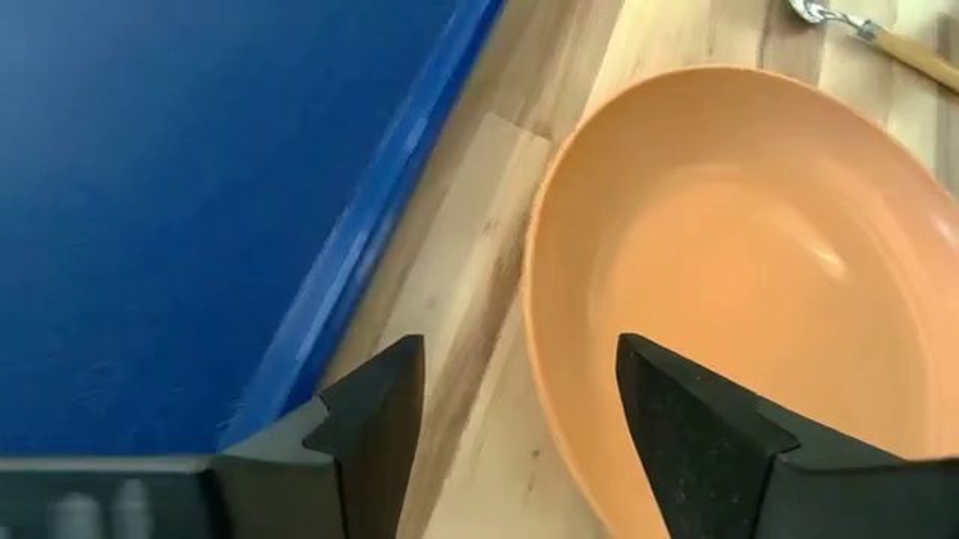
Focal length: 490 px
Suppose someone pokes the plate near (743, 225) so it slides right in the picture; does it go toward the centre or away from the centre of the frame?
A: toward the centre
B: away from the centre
B
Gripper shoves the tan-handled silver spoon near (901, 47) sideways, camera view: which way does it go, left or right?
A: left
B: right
B
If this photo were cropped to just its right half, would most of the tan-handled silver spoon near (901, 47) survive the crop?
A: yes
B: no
A
